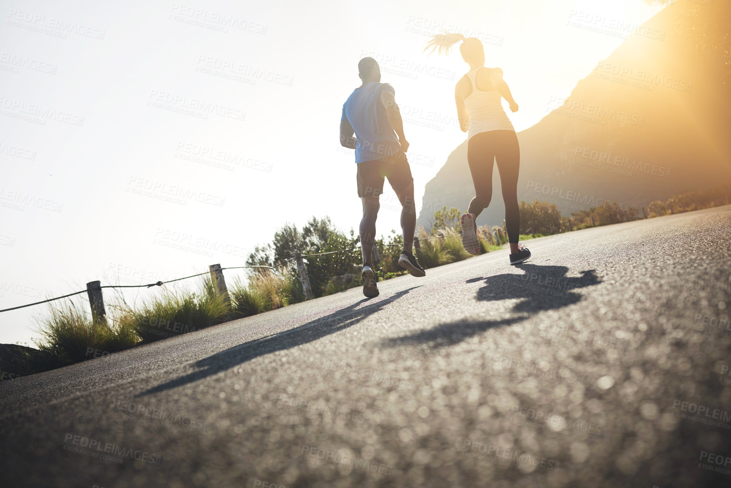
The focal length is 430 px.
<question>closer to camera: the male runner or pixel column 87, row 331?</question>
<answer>male runner</answer>
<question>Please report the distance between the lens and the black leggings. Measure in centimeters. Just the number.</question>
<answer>306</answer>
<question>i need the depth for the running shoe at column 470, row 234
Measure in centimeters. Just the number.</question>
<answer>305</answer>
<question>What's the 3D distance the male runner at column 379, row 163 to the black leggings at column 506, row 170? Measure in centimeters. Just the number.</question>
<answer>90</answer>
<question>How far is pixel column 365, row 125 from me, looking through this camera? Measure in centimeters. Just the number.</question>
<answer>304</answer>
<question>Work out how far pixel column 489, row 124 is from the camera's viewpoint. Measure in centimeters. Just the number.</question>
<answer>310</answer>
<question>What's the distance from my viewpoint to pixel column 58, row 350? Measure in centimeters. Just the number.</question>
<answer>415</answer>
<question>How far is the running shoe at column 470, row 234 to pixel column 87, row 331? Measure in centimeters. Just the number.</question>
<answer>382</answer>
